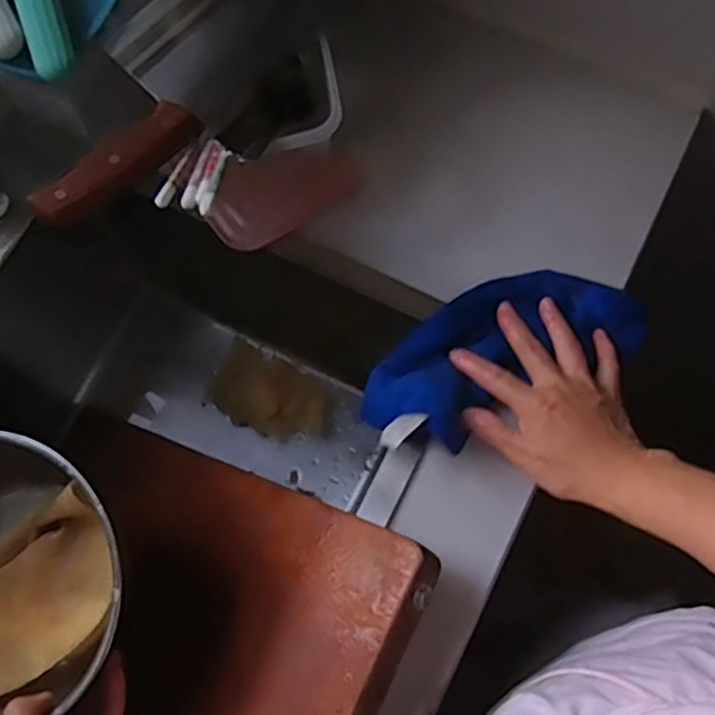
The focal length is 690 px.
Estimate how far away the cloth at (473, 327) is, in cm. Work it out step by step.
Endpoints: (370, 426), (615, 287)
Physical span ≈ 21.4 cm
Span in the image = √((615 - 370)² + (426 - 287)²) = 282 px
Depth = focal length · physical span / span in the image = 690 · 21.4 / 282 = 52.4 cm
